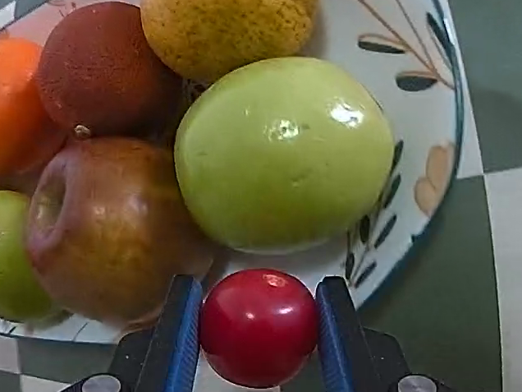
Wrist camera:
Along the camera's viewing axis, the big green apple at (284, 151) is 12 cm out.
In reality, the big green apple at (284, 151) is 6 cm wide.
